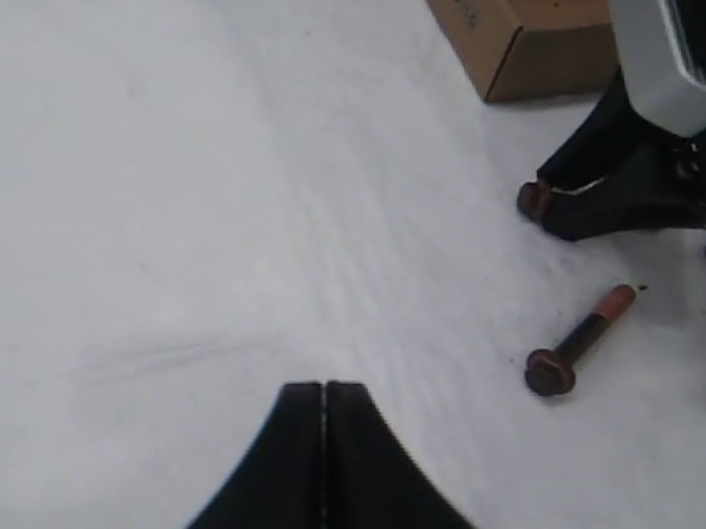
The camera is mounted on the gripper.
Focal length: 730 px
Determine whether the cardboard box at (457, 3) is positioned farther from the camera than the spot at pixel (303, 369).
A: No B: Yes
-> B: Yes
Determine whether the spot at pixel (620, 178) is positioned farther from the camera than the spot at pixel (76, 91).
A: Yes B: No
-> B: No
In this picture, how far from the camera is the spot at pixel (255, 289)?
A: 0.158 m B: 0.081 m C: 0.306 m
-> C: 0.306 m
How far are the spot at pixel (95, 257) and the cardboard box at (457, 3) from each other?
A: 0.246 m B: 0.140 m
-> A: 0.246 m
